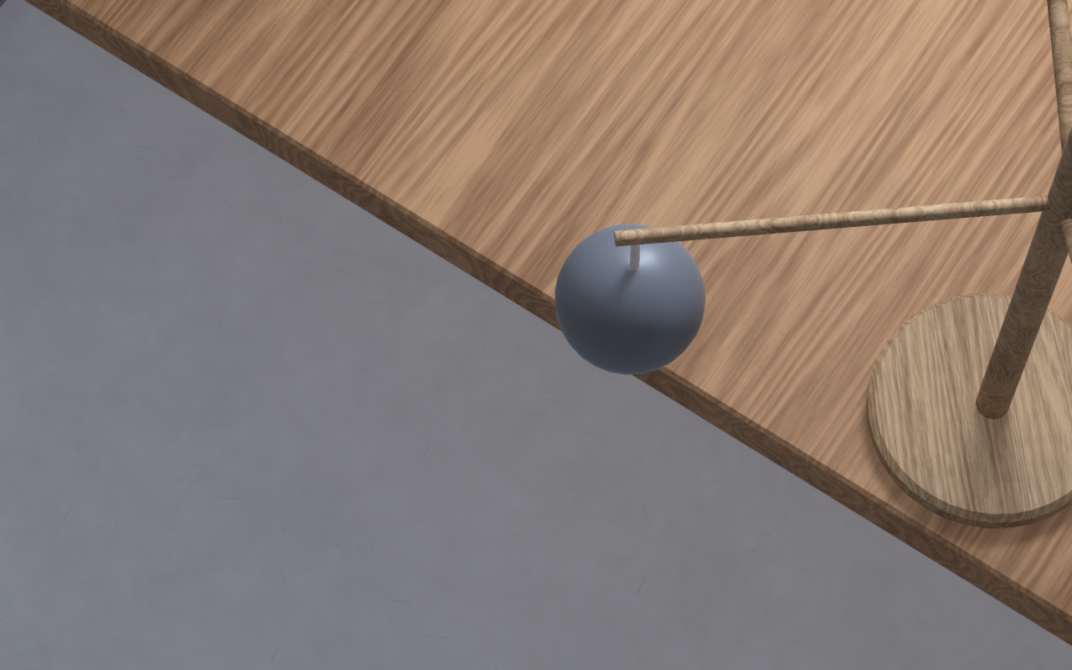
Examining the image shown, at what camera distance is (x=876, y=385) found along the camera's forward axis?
1.273m

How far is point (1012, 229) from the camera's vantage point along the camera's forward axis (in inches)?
51.93

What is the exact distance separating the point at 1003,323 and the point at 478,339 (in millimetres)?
995

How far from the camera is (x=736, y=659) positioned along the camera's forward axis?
6.706ft

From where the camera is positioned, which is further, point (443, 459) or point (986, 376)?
point (443, 459)

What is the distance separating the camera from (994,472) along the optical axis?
125.5 centimetres

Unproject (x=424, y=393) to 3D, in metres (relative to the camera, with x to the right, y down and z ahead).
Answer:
(-0.086, 0.045, 2.132)

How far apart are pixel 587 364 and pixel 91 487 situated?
391 mm

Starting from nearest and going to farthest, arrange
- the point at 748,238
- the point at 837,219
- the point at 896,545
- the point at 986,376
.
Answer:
the point at 837,219 → the point at 986,376 → the point at 748,238 → the point at 896,545

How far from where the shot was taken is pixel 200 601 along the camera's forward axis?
81.39 inches

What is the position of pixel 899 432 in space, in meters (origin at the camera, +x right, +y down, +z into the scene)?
(0.166, 0.045, 1.263)

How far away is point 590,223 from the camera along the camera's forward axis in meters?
1.323

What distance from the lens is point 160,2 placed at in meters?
1.375

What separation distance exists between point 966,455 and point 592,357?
0.234m

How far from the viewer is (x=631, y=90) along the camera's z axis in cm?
135.2

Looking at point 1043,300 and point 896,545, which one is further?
point 896,545

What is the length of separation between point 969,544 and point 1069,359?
0.100 metres
